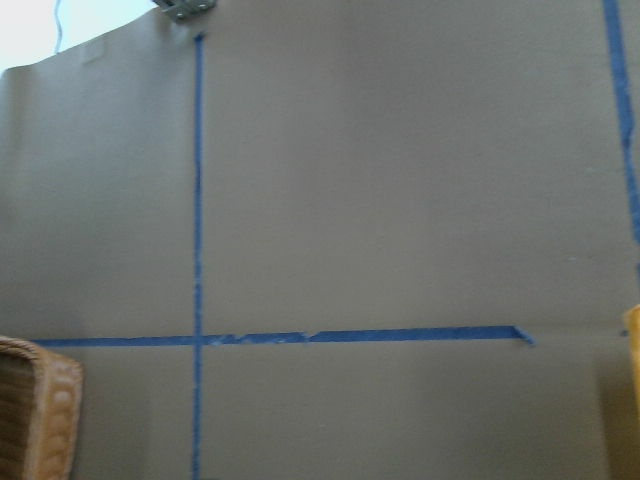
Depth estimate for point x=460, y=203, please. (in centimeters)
38.7 cm

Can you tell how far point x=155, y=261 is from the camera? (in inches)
20.7 in

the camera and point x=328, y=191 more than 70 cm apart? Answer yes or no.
No

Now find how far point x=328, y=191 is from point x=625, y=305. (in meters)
0.256 m

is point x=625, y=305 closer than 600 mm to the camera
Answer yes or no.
Yes

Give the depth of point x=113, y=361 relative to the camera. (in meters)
0.530 m

